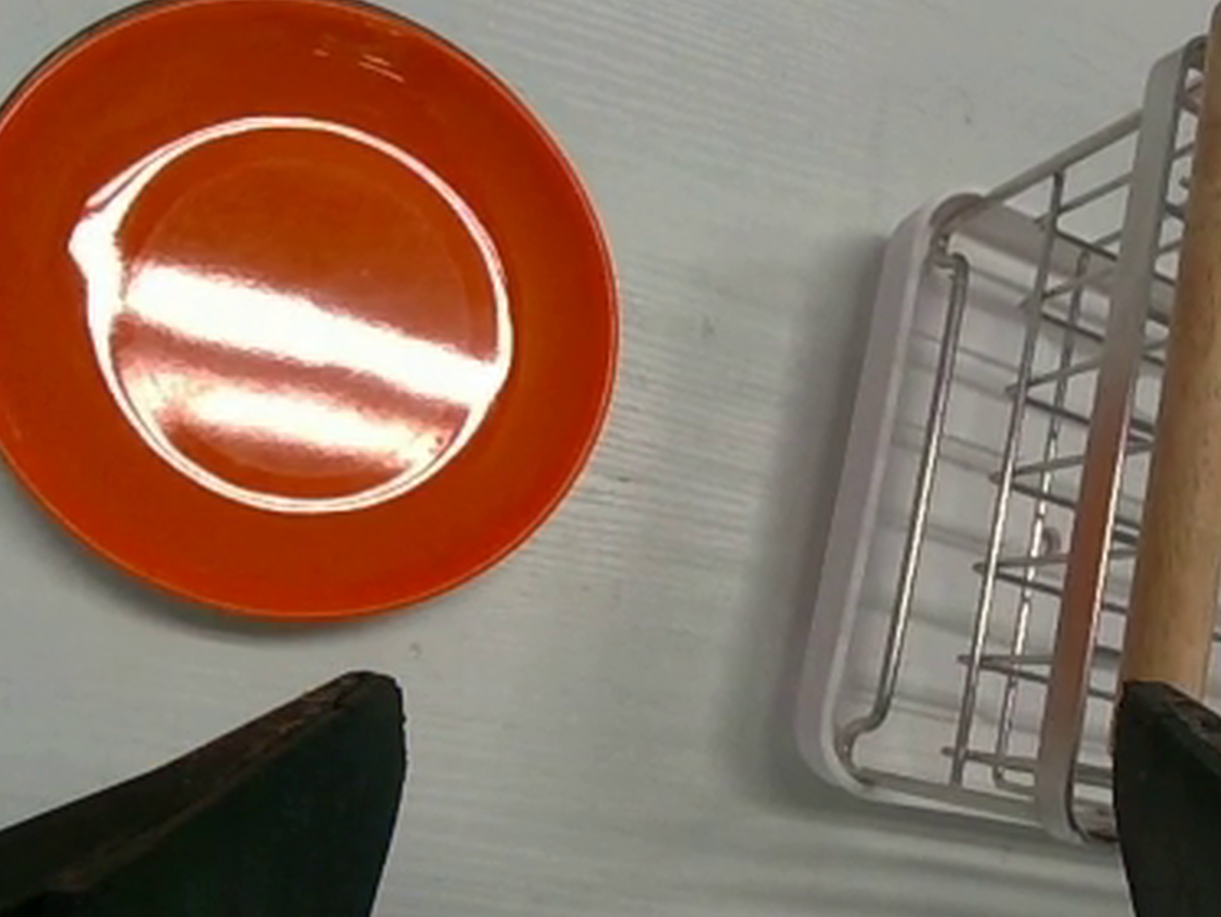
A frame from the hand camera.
Operator: Suppose a robot must pull the wooden handle, not push it, so it lines up with the image centre. Which side of the wooden handle should the gripper hold, left or right?
Robot: left
Operator: Gust hitting the wooden handle on its centre-facing side: would it move right or left in the photo?
Robot: right
